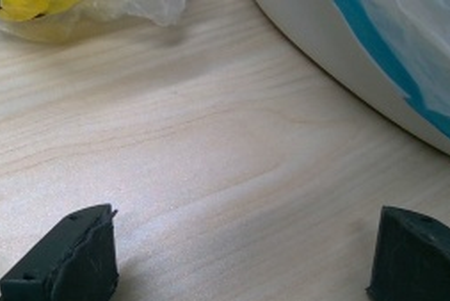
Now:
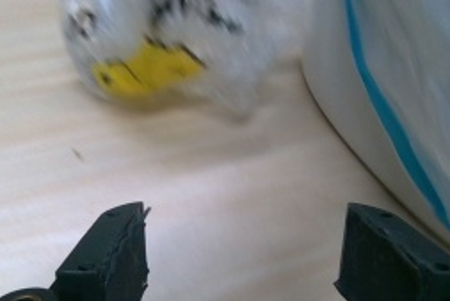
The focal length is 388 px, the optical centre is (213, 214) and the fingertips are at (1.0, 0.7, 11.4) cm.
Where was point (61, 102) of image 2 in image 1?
out of view
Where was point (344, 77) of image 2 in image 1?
out of view
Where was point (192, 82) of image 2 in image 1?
[106, 1]
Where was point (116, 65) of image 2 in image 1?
out of view
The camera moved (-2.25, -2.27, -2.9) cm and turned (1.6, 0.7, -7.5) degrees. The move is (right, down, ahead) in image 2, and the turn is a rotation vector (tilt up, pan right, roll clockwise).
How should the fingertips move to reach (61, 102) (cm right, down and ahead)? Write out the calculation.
Same point in image 1: out of view, so can't triangulate
Depth by eye ~ 18.3 cm
Right of the camera = (x - centre x) * depth / focal length = (61 - 213) * 18.3 / 388 = -7.2 cm
Down from the camera = (y - centre y) * depth / focal length = (102 - 214) * 18.3 / 388 = -5.3 cm
Offset = (right, down, depth) - fingertips = (-7.2, -5.3, 18.3) - (1.0, 0.7, 11.4) = (-8.2, -6.0, 6.9) cm
Is that point where the fingertips would close? no
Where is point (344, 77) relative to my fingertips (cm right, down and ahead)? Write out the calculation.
Same point in image 1: out of view, so can't triangulate
Depth by eye ~ 16.8 cm
Right of the camera = (x - centre x) * depth / focal length = (344 - 213) * 16.8 / 388 = 5.7 cm
Down from the camera = (y - centre y) * depth / focal length = (77 - 214) * 16.8 / 388 = -5.9 cm
Offset = (right, down, depth) - fingertips = (5.7, -5.9, 16.8) - (1.0, 0.7, 11.4) = (4.7, -6.6, 5.4) cm
Is that point where the fingertips would close? no
